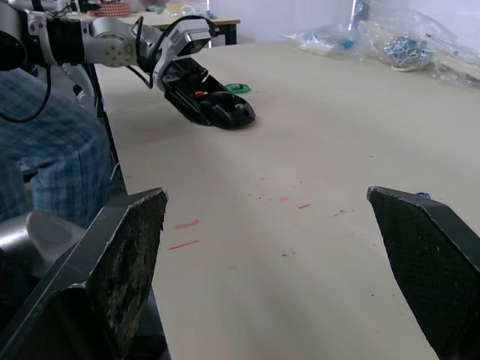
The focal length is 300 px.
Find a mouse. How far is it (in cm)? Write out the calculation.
Position in the image: (229, 112)
Endpoints: (205, 116), (247, 103)
Span in pixels = sqrt((247 - 205)**2 + (116 - 103)**2) = 44 px
Real span ~ 6.1 cm
Distance = focal length * real span / span in pixels = 300 * 6.1 / 44 = 41.6 cm
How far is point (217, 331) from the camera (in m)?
0.166
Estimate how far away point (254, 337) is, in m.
0.163
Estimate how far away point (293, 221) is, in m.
0.246
